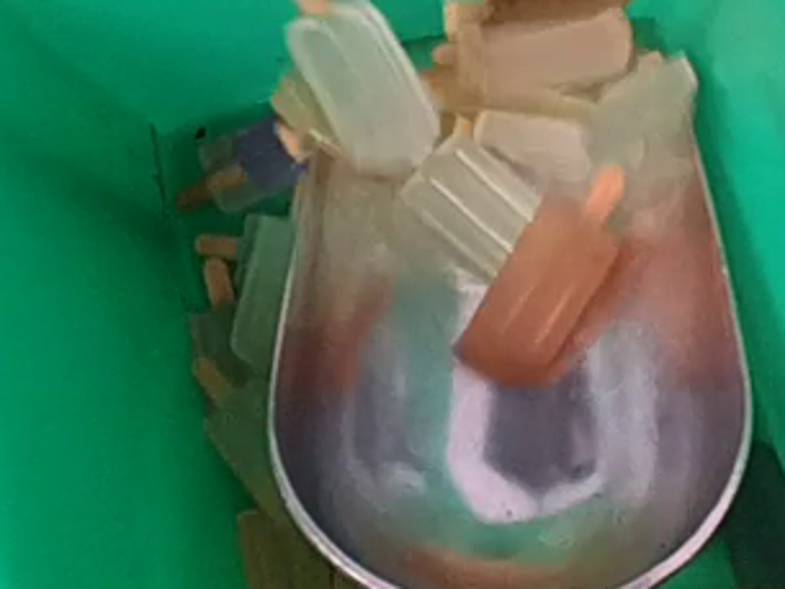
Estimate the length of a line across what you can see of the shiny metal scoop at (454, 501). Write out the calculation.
True span ≈ 5.1 cm
Opposite edges: (288, 499), (728, 505)
Apparent span = √((728 − 288)² + (505 − 499)²) = 440 px
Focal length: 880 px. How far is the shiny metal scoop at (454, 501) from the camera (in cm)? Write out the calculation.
Depth = focal length × true span ÷ apparent span = 880 × 5.1 ÷ 440 = 10.2 cm
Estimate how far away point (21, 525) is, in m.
0.089
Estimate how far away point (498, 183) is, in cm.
13.6
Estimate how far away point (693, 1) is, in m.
0.125
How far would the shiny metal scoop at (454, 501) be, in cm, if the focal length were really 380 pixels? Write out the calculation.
Depth = focal length × true span ÷ apparent span = 380 × 5.1 ÷ 440 = 4.4 cm
